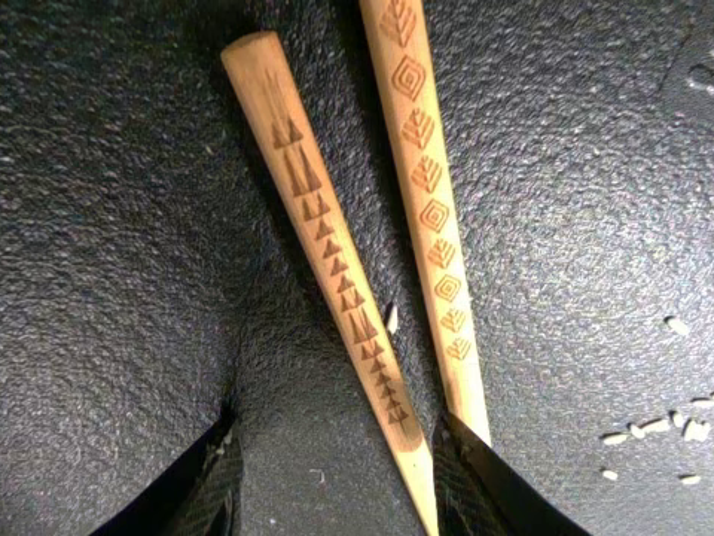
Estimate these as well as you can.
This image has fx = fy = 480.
### Note to self: check how much farther point (x=79, y=509) is from the camera than point (x=478, y=55).
0.9 inches

### Figure out whether point (x=643, y=514) or point (x=27, y=305) is nearer the camera.
point (x=27, y=305)

### Find the depth of point (x=301, y=273).
3.3 inches

### How much farther from the viewer is point (x=676, y=240) than point (x=200, y=499)?
1.4 inches

### Point (x=643, y=514) from point (x=200, y=499), distance?
5.9 inches

### Estimate, in the real 3D scene, the distance from point (x=27, y=305) to point (x=301, y=273).
1.7 inches

